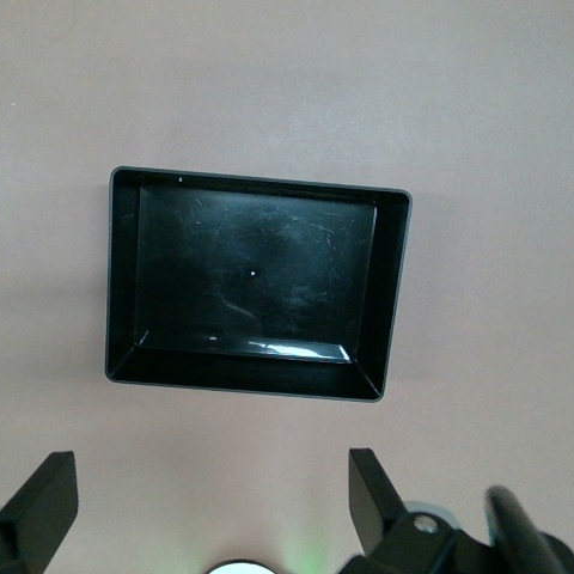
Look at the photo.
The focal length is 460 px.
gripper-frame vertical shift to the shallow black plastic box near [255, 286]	11 mm up
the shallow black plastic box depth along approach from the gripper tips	447 mm
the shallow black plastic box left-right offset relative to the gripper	31 mm to the right
